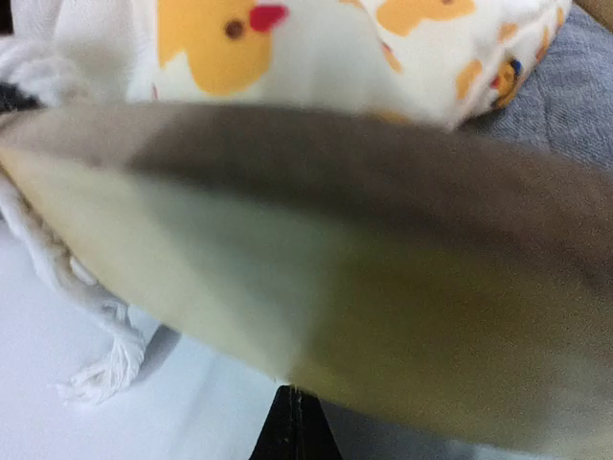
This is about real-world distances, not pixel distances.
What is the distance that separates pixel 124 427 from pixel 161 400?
0.067ft

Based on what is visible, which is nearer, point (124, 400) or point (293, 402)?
point (293, 402)

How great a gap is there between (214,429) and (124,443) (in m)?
0.039

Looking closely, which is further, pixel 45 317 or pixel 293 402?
pixel 45 317

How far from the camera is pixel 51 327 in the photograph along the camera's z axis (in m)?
0.130

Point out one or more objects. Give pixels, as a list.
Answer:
- blurred rail [335,248]

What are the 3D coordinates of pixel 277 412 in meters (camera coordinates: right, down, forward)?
(-0.006, 0.046, 0.075)

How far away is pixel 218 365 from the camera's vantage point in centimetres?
11.0

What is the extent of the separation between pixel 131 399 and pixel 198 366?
0.105 ft

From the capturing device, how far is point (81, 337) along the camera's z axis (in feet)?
0.409

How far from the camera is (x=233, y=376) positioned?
107mm

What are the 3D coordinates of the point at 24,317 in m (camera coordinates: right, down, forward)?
(-0.155, 0.049, 0.136)

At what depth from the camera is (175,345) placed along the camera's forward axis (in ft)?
0.386

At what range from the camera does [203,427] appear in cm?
9.6

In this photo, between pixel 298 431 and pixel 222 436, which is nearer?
pixel 298 431

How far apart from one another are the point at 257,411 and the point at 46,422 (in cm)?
10.1

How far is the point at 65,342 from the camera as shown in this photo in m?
0.124

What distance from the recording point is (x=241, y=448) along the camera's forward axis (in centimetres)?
9.0
